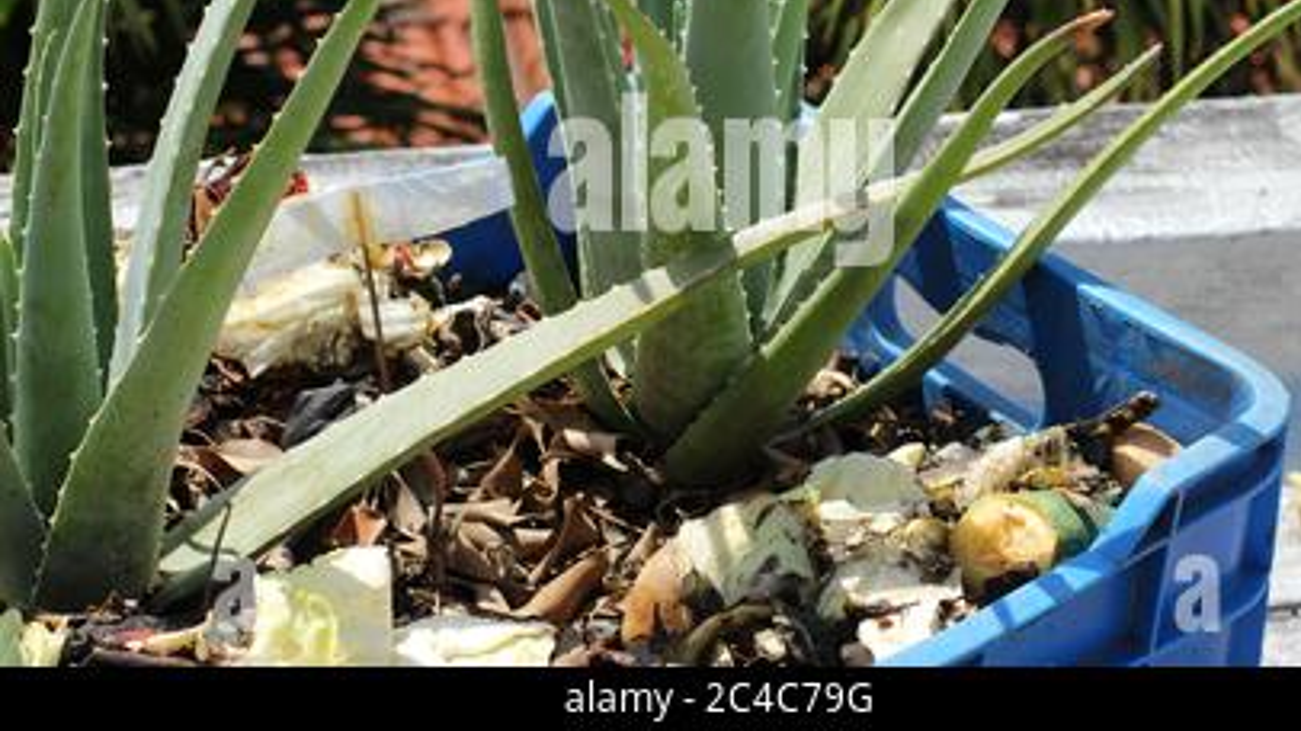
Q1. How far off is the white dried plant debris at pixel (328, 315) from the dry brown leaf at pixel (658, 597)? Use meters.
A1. Best guess: 0.290 meters.

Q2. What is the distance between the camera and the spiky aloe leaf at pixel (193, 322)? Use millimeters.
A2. 1427 millimeters.

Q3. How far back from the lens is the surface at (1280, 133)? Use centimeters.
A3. About 233.3 centimeters from the camera.

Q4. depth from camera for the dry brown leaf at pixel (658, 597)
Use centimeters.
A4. Roughly 153.1 centimeters from the viewpoint.

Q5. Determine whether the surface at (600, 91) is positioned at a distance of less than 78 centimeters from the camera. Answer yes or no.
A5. no

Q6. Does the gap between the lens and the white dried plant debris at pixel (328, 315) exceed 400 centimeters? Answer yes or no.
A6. no

